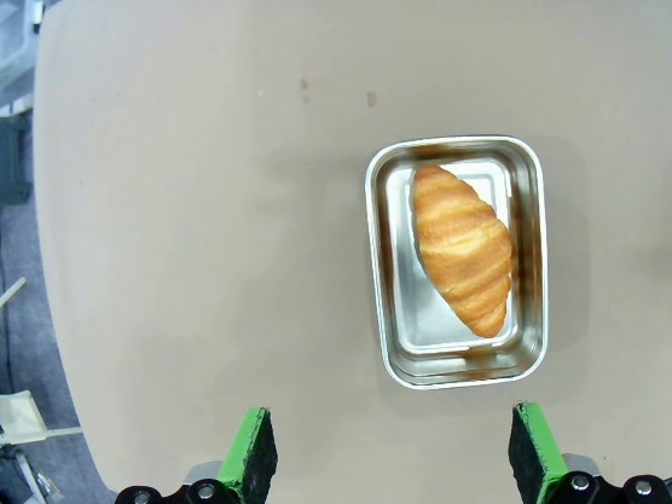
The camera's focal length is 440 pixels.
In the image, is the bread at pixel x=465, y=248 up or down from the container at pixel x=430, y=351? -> up
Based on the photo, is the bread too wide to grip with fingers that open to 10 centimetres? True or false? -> false
